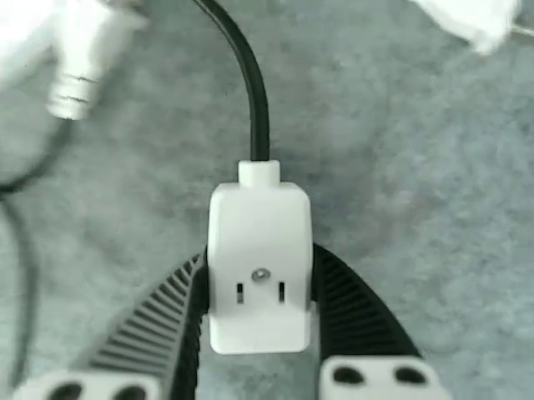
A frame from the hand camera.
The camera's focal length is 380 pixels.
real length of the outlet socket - 57 millimetres
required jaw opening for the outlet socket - 31 millimetres
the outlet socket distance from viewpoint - 109 millimetres
